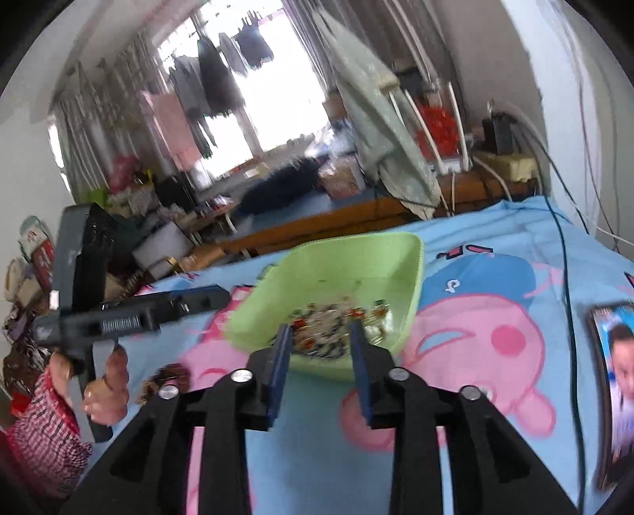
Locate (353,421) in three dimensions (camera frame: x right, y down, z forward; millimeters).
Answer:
(25, 111, 152)

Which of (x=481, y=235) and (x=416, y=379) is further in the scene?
(x=481, y=235)

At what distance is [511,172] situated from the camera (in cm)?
27.5

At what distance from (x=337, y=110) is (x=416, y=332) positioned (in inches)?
55.66

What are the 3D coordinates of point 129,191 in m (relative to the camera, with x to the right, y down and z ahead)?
(-1.934, -0.805, 1.826)

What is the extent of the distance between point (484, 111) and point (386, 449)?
2.156ft

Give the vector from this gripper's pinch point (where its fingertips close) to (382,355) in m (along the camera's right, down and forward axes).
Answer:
(0.024, -0.002, -0.039)

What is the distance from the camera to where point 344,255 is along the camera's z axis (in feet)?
0.967

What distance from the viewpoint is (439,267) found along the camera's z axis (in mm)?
256

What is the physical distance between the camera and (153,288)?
2.007ft

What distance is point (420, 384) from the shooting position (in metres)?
0.070

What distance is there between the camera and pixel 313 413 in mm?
169

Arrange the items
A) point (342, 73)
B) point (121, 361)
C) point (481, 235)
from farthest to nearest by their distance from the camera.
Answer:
point (342, 73)
point (481, 235)
point (121, 361)

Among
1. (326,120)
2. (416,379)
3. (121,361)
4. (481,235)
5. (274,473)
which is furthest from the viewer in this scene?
(326,120)

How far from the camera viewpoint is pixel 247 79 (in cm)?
118.1

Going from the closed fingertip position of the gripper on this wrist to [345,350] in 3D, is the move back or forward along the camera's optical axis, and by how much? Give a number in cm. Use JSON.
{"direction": "forward", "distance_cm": 7.6}

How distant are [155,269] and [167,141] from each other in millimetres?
985

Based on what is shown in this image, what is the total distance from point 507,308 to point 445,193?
9.53 inches

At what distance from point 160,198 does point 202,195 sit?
21.57 inches

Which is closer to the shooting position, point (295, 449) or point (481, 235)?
point (295, 449)

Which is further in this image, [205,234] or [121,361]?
[205,234]

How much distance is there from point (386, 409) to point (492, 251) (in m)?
0.260

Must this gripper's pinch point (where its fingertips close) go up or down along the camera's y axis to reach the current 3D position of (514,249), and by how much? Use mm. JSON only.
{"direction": "up", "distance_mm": 60}

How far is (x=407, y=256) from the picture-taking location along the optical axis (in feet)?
0.826

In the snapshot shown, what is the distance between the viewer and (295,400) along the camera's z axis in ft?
0.607

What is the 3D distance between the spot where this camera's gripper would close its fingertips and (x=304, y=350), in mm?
104

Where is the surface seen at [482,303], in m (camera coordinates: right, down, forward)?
(0.153, 0.031, 0.189)
